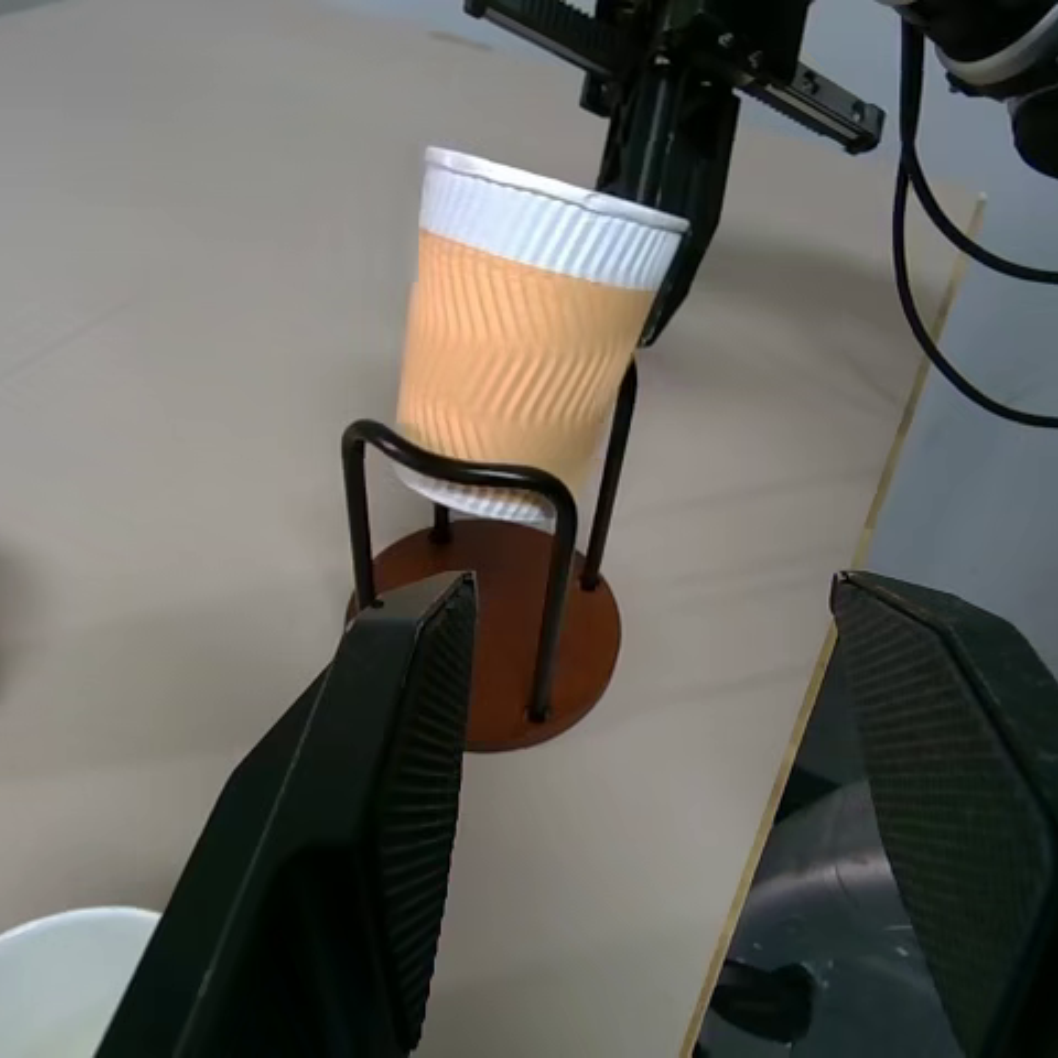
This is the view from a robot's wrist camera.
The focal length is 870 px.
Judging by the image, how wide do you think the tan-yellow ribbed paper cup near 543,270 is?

About 6.3 cm, judging by the image.

